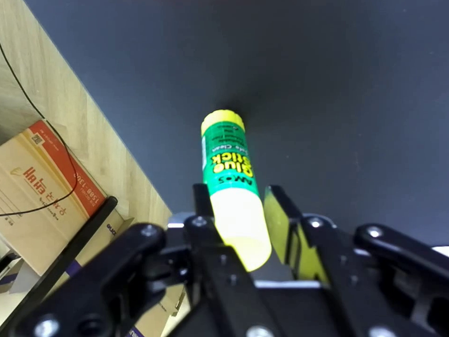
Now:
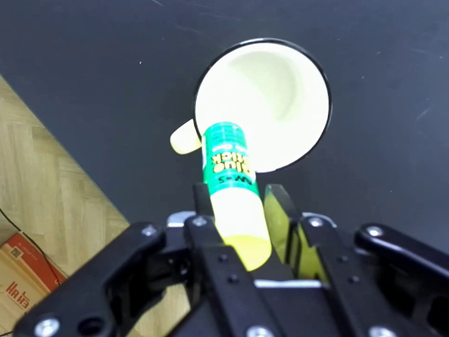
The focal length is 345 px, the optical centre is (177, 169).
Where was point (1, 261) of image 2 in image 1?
[20, 145]
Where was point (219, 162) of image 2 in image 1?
moved
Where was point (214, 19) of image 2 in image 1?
out of view
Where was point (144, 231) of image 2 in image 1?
on the gripper
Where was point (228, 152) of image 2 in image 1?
moved
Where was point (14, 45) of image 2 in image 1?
out of view
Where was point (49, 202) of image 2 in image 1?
[73, 92]
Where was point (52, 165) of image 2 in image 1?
hidden
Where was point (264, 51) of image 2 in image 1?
out of view
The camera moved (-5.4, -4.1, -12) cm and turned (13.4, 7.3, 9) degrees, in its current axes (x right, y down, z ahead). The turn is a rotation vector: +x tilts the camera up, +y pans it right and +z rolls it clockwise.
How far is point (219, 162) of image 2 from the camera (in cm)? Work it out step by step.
In image 1: it moved, so can't triangulate
Depth by eye ≈ 18.7 cm
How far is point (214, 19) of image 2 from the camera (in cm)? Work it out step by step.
In image 1: out of view, so can't triangulate
Depth by eye ≈ 30.1 cm
